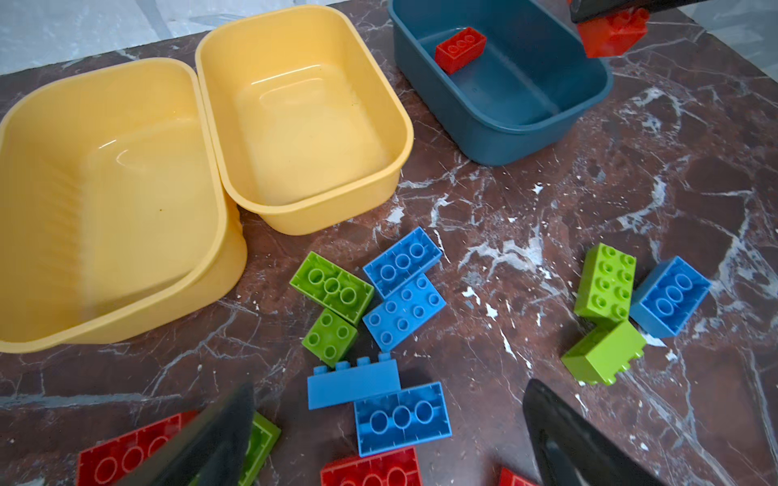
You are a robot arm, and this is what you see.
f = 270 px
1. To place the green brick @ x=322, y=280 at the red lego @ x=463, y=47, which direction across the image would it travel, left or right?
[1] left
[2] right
[2] right
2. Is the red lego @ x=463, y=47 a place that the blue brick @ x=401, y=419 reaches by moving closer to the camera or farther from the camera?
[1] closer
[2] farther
[2] farther
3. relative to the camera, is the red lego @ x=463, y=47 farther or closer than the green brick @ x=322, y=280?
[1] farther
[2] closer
[1] farther
